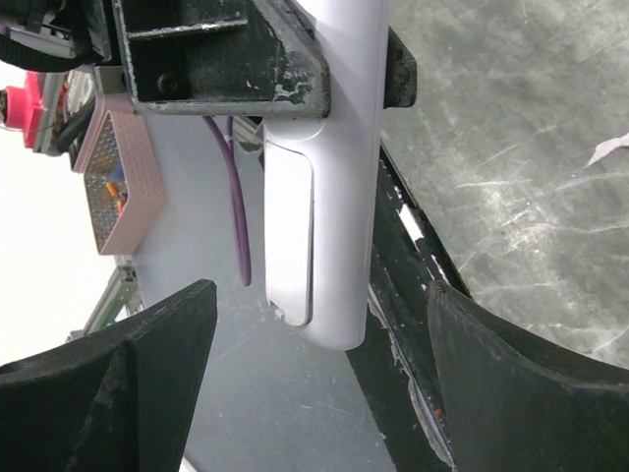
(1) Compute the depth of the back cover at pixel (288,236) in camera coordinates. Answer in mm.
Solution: 136
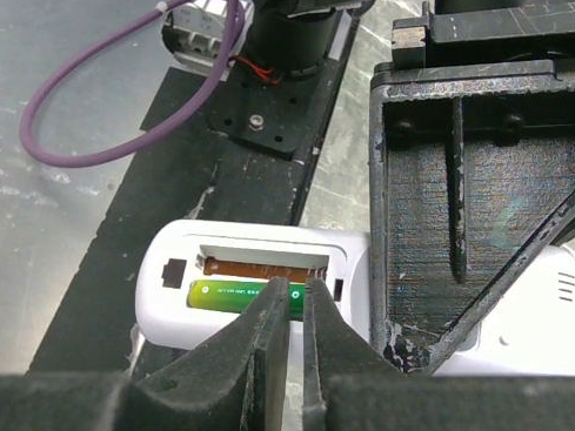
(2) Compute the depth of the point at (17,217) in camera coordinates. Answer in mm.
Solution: 336
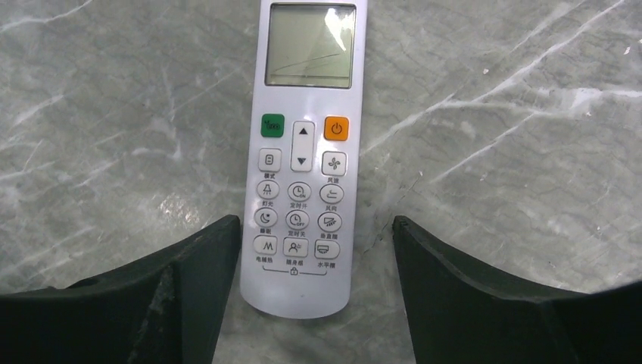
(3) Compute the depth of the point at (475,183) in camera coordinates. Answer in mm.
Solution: 154
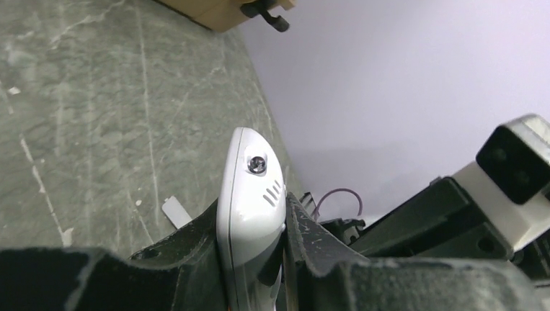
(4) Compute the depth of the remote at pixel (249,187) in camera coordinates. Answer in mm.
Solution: 97
